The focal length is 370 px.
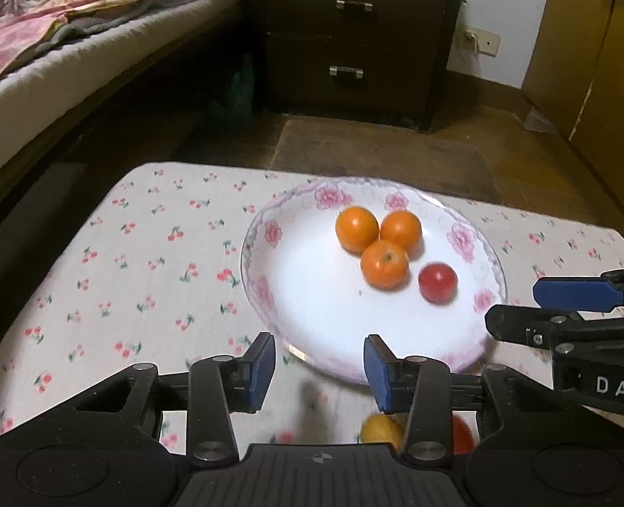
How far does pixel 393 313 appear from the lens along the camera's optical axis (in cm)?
24.5

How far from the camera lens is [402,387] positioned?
102mm

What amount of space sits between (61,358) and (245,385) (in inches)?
7.03

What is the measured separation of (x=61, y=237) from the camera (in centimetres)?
29.0

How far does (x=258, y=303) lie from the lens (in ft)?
0.69

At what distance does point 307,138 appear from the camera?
44.6cm

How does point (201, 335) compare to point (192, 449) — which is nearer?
point (192, 449)

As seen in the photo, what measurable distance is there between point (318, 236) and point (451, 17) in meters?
0.86

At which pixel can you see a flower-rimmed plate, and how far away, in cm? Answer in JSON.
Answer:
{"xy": [269, 232], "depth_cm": 26.4}

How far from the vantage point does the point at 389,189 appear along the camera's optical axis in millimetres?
305

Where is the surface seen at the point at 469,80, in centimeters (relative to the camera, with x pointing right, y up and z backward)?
(60.7, 67.7, -122.2)

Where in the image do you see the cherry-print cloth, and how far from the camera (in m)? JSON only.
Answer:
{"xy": [127, 247], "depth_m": 0.275}

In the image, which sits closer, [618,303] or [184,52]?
[618,303]

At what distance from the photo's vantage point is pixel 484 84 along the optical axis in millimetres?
1223

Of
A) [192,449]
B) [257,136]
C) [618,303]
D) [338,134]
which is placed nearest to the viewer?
[192,449]

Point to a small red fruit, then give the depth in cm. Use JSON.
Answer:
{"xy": [438, 281], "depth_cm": 23.9}

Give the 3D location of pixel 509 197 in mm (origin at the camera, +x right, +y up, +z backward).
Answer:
(514, 147, -852)

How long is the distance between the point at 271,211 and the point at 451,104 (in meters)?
1.23

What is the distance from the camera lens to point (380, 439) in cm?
16.8

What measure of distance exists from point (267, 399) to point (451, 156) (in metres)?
0.38

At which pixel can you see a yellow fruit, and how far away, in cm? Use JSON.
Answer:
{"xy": [379, 428], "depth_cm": 17.2}
